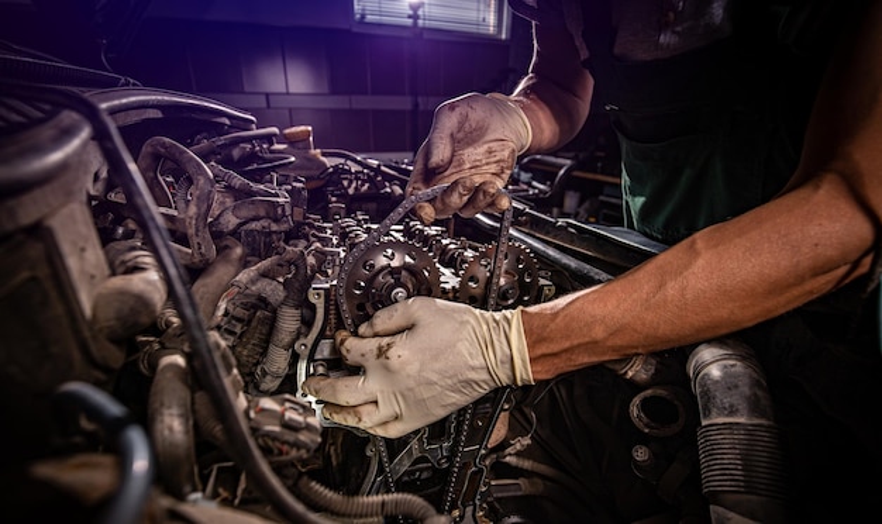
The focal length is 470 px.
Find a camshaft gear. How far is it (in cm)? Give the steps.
Position in the image: (389, 278)
Edge pixels: (343, 296), (433, 259)
Span in the image = sqrt((433 - 343)**2 + (296 - 259)**2) = 97 px
Real span ~ 10.5 cm
Distance = focal length * real span / span in the image = 470 * 10.5 / 97 = 50.9 cm
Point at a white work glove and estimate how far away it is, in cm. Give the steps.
Position in the image: (421, 365)
Edge pixels: (309, 393), (523, 334)
Span in the image = sqrt((523 - 309)**2 + (393 - 334)**2) = 222 px
Real span ~ 22.9 cm
Distance = focal length * real span / span in the image = 470 * 22.9 / 222 = 48.5 cm
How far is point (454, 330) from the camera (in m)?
0.483
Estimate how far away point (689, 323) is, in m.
0.446
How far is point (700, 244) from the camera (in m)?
0.451
